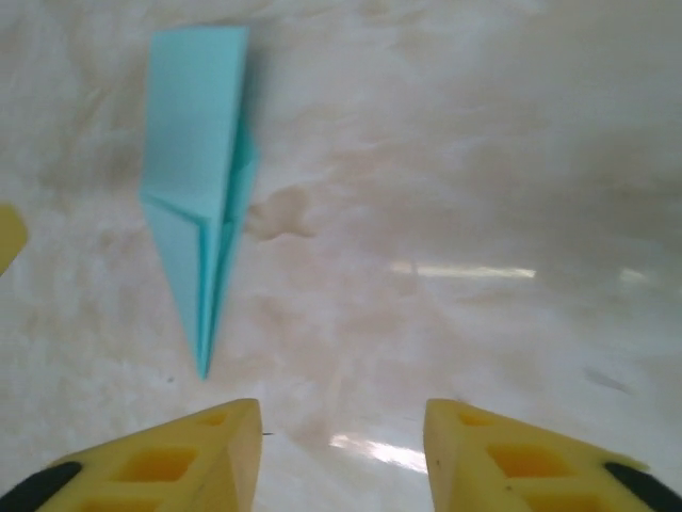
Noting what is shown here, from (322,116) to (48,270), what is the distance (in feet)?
0.824

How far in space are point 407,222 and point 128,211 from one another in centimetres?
19.1

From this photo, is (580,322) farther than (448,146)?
No

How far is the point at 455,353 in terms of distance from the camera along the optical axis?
0.579 ft

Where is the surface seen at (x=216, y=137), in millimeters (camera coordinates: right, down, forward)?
(-71, -70, 237)

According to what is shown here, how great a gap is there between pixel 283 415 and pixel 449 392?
3.44 inches

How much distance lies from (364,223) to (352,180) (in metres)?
0.022

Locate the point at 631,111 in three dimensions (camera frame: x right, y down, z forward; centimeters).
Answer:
(10.4, -5.4, 14.9)

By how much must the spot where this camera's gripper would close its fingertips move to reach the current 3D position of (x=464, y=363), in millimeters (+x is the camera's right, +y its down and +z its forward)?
(51, 8, 82)

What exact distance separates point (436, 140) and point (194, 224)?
14.6 centimetres

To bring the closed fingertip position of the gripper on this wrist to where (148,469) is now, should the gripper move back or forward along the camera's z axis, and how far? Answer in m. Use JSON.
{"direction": "back", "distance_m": 0.022}

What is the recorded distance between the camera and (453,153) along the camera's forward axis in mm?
178

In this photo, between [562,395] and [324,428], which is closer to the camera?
[562,395]

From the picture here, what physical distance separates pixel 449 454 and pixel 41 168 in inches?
14.50

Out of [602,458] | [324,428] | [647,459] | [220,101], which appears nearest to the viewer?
[602,458]

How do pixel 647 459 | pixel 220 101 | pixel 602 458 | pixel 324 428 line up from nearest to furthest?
pixel 602 458 → pixel 647 459 → pixel 324 428 → pixel 220 101

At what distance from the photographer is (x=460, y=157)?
0.176m

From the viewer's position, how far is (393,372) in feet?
0.619

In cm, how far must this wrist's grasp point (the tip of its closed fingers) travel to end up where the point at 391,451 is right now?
11.0

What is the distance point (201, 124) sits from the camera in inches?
9.55

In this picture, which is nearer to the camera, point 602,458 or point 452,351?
point 602,458

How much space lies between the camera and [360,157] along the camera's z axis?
0.648 ft

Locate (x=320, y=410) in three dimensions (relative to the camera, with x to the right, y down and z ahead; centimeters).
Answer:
(-1.0, 7.3, 20.5)

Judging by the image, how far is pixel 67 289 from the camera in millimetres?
303

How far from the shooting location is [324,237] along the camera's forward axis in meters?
0.206

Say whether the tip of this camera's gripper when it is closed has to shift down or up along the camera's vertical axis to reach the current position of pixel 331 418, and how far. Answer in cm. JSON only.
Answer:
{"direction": "down", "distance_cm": 4.1}

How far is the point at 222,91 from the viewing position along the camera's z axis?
235 millimetres
